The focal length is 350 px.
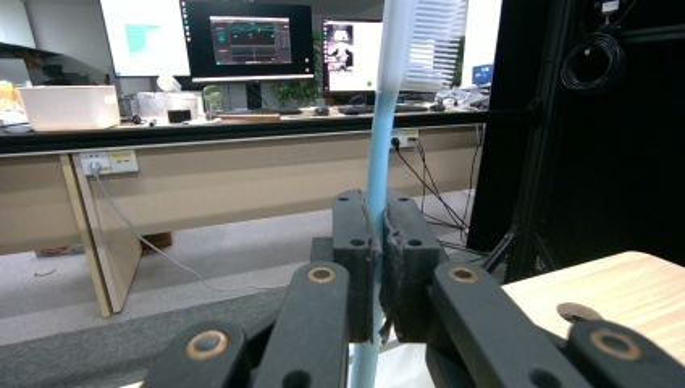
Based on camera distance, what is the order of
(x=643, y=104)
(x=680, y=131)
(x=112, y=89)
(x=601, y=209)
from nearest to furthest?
(x=680, y=131), (x=643, y=104), (x=601, y=209), (x=112, y=89)

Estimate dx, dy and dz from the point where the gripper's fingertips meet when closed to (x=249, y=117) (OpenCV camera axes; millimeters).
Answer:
(-354, -294, 1185)

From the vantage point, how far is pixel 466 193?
1881mm

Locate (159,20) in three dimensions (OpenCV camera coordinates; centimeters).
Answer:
(-185.2, -176.0, 351.4)

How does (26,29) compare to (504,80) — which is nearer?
(504,80)

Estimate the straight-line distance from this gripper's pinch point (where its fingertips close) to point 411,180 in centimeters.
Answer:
162.9

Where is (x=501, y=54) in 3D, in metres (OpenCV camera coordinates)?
(0.559, -0.492, 1.223)

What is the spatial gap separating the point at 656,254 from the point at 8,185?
6.777 feet

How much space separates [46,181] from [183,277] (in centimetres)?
72.5

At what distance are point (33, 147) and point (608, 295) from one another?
113.1cm

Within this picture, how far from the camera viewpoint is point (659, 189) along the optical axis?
101.3 cm

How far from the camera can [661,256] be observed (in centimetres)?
103.5

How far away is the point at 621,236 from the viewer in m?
1.131

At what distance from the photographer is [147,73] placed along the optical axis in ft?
12.037

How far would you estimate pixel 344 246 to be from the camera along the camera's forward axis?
8.1 centimetres

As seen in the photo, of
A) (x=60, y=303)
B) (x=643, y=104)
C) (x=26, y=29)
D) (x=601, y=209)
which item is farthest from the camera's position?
(x=26, y=29)

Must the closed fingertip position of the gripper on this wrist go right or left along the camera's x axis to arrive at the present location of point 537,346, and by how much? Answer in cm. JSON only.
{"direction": "right", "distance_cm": 2.0}

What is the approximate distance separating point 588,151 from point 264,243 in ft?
5.315

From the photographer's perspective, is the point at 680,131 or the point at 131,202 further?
the point at 131,202

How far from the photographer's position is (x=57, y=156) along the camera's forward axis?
3.851ft

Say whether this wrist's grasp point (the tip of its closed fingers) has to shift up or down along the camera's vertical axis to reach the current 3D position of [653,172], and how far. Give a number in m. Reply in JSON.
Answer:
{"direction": "up", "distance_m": 0.073}

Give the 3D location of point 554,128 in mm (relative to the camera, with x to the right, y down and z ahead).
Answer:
(754, -234, 1237)

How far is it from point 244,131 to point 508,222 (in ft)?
3.698

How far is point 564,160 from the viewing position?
4.143ft

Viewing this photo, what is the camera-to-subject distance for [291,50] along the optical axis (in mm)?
1733

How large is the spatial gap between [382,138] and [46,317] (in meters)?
1.880

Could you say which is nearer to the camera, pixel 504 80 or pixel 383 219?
pixel 383 219
